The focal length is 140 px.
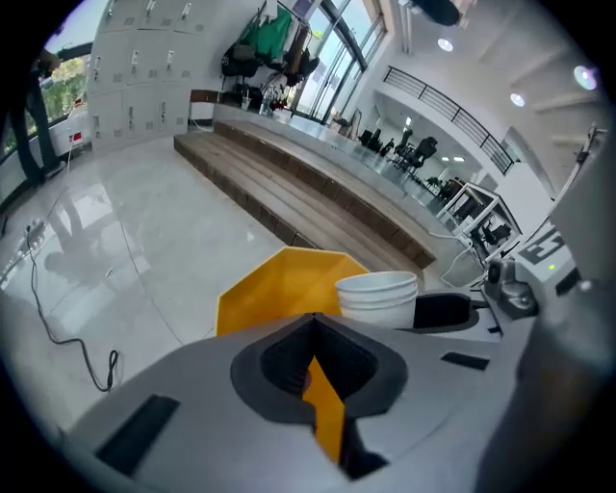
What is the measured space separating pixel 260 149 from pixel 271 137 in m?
0.199

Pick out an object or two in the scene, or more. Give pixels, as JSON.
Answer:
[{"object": "bin", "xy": [274, 290]}]

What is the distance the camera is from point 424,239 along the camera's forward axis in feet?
2.276

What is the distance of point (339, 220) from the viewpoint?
646mm

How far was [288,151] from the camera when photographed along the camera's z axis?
74.5 centimetres

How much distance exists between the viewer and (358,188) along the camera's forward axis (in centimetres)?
75.4

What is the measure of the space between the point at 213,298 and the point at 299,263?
32.3cm

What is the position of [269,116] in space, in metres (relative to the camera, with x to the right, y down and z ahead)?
(-0.413, -1.344, 1.181)

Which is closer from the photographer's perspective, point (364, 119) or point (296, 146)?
point (296, 146)

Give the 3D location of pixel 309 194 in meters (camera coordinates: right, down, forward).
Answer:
(-0.002, -0.258, 0.700)

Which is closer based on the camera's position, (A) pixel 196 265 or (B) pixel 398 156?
(A) pixel 196 265

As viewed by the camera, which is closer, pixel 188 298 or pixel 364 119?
pixel 188 298

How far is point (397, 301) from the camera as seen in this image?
102mm

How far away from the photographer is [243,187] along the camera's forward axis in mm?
549

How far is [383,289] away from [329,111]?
5.566 metres

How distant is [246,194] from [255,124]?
1064 millimetres

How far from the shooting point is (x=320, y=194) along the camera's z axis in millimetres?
741

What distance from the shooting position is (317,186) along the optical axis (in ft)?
2.443
